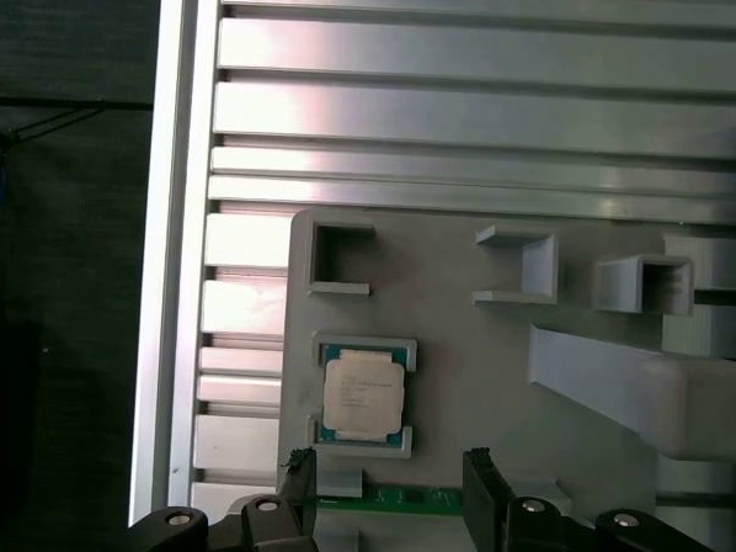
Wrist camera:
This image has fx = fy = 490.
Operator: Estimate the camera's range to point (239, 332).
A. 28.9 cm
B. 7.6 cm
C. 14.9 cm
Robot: A
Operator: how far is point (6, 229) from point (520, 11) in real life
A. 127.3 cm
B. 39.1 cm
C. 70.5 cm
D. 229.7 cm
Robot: A
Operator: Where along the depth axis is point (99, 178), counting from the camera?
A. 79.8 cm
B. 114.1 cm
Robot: B
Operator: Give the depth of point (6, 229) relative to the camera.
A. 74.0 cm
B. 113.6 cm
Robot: B
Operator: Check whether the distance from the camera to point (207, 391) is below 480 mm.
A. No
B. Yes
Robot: B
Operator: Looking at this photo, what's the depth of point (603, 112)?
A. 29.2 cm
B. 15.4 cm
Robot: A
